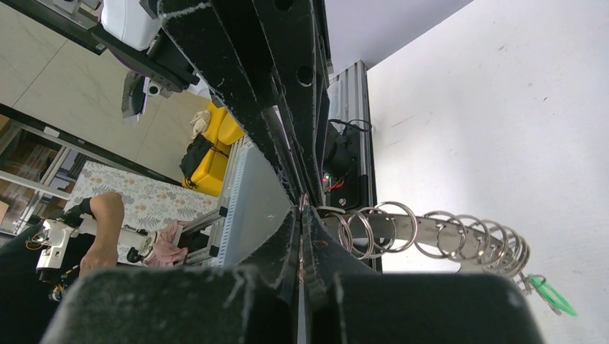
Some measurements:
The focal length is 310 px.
Operator: Looking at this photo, what's the depth of the point at (17, 220) in feet? Round it.
Robot: Around 7 ft.
Operator: Tell me the distance from the viewpoint to the point at (151, 256). [feet] Round it.
Robot: Its depth is about 3 ft.
Operator: Which of the point at (102, 160) or the point at (543, 152) is the shorter distance from the camera?
Robot: The point at (543, 152).
Operator: The point at (160, 171): more than 4 ft from the lens or not?
Robot: yes
